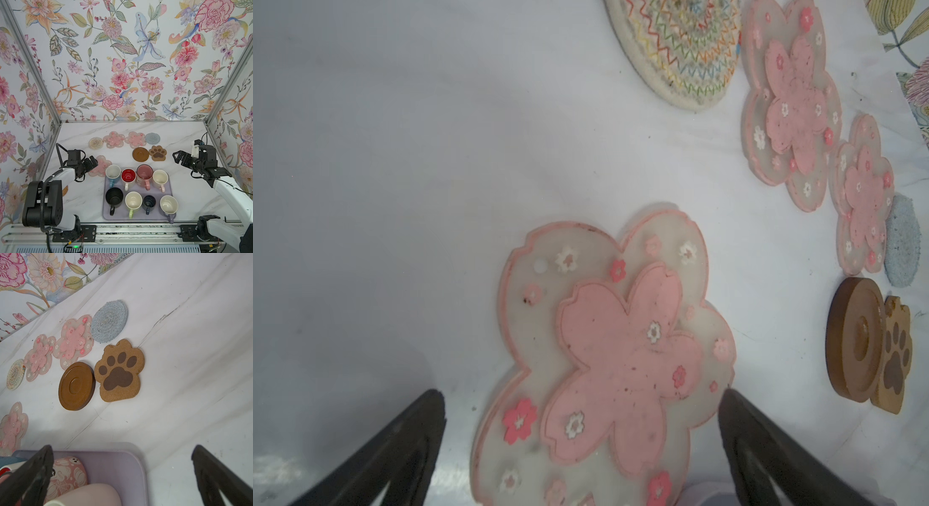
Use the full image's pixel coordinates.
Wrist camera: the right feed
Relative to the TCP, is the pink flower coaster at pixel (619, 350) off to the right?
Yes
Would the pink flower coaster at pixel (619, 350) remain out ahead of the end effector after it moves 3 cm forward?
Yes
